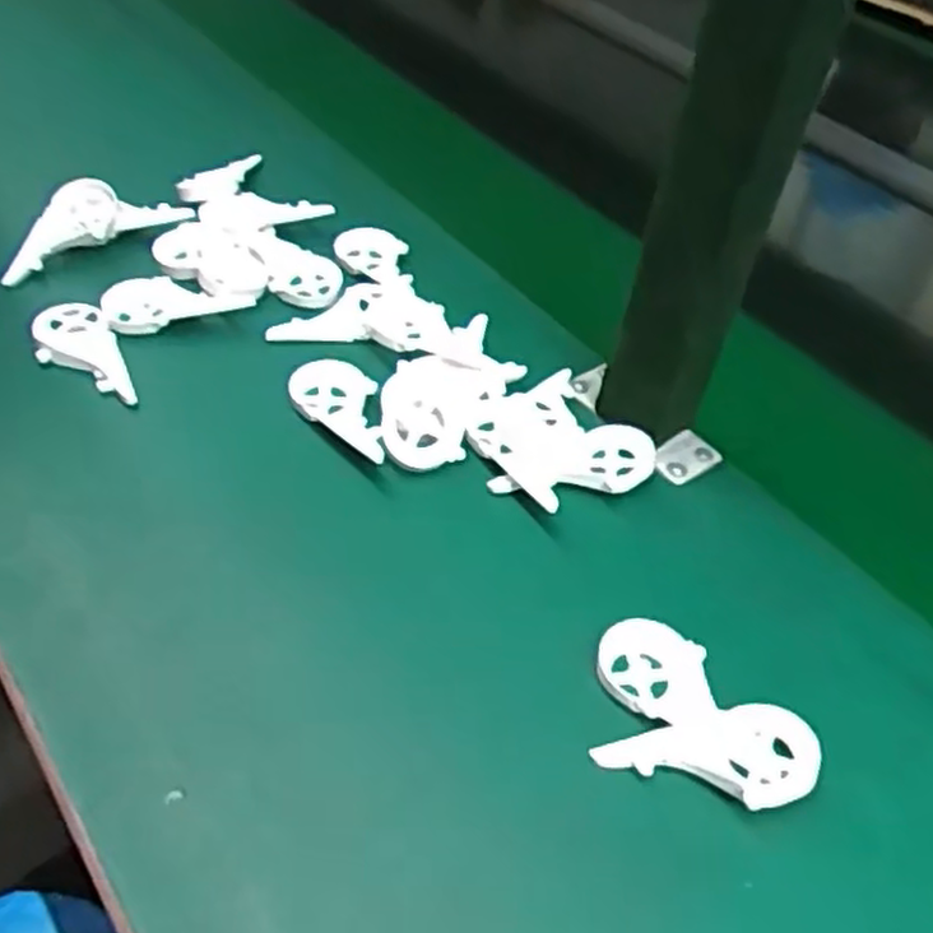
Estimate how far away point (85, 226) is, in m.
0.62
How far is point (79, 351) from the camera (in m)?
0.55
